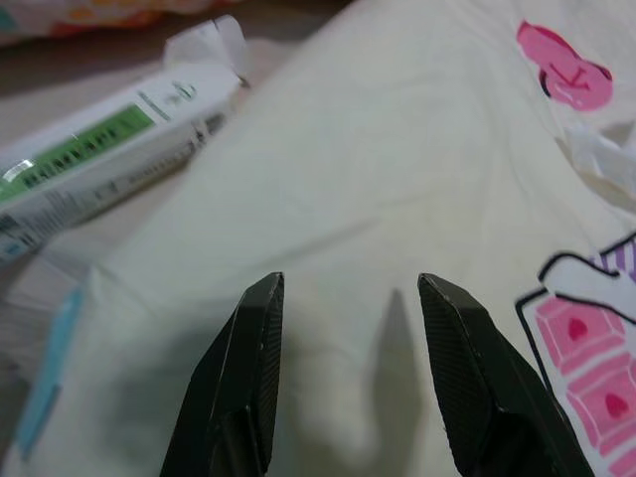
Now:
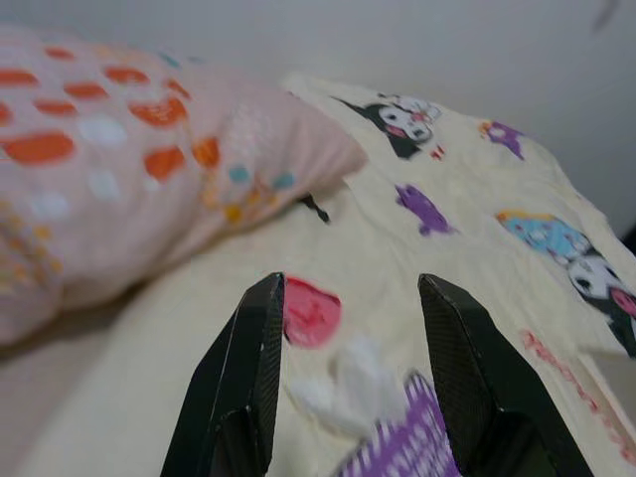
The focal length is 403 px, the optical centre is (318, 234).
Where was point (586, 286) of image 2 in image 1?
out of view
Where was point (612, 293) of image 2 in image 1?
out of view
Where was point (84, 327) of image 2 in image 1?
[292, 33]
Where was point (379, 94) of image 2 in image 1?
out of view
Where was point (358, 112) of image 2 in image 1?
out of view
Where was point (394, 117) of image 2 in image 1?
out of view
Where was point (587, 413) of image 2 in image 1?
out of view
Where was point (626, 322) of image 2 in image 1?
out of view
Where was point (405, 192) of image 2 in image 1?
out of view
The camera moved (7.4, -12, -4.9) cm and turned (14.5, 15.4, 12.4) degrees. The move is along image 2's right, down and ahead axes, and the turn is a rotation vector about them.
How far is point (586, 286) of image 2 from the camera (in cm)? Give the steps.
In image 1: out of view, so can't triangulate
Estimated depth: about 54.1 cm
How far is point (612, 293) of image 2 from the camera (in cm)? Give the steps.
In image 1: out of view, so can't triangulate
Estimated depth: about 53.8 cm
